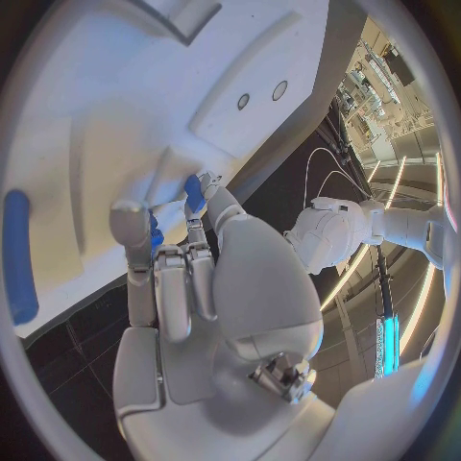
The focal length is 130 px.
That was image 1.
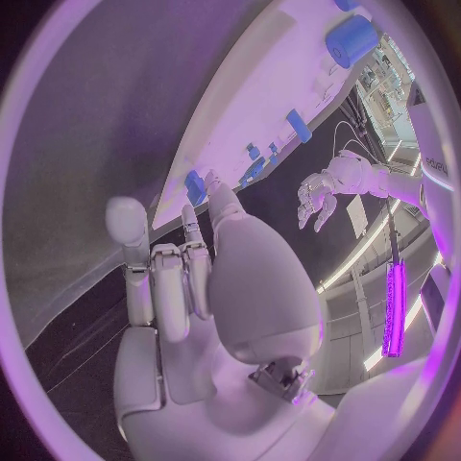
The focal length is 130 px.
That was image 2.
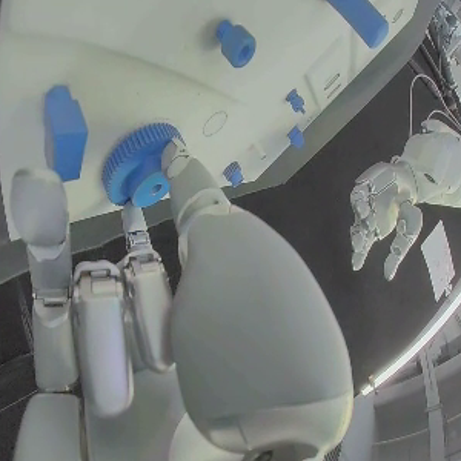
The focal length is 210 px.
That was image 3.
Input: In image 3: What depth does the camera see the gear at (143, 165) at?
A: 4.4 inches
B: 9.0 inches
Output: A
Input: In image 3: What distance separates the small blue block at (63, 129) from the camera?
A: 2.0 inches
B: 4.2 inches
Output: A
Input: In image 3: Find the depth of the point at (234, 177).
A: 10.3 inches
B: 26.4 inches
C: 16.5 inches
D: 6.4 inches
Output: A
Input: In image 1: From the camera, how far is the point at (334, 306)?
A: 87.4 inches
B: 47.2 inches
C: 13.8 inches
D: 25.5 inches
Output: A
